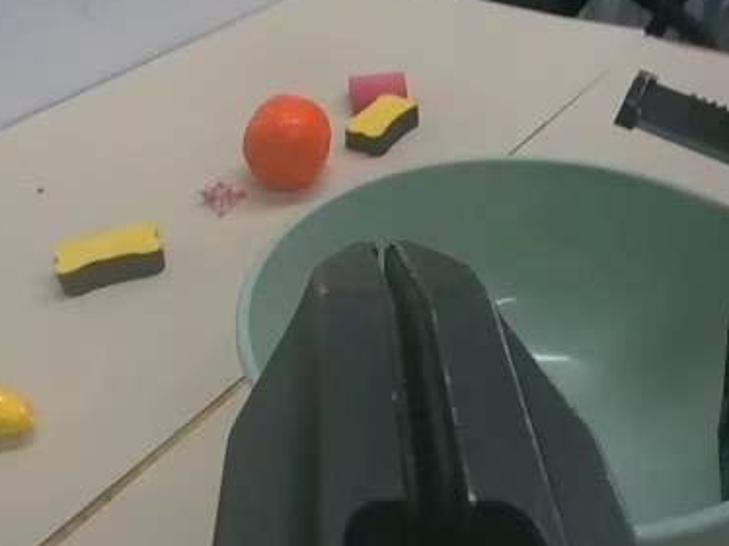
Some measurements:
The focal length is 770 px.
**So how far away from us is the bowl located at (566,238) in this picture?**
24.8 centimeters

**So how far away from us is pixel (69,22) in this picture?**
66.7 centimeters

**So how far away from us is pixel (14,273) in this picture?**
48.8 centimeters

